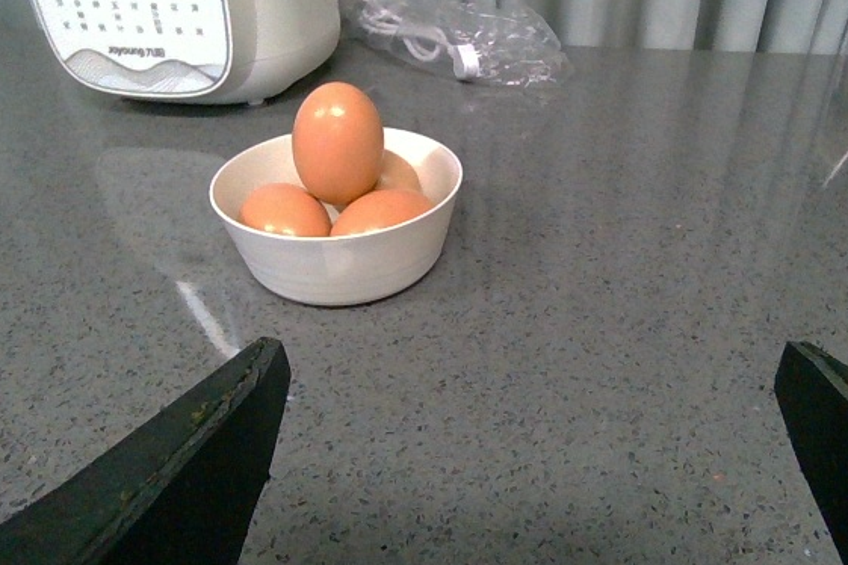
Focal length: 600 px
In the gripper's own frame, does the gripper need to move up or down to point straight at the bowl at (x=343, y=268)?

Down

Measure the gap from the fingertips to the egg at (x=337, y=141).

19.3 cm

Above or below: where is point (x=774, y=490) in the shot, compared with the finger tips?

Below

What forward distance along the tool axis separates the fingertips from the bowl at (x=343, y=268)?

13.4 cm

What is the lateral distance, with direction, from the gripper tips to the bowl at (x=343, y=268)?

Left by 6.3 cm

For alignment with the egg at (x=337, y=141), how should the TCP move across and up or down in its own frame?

Left by 6.9 cm / down by 3.5 cm

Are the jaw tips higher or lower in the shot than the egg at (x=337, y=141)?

Lower

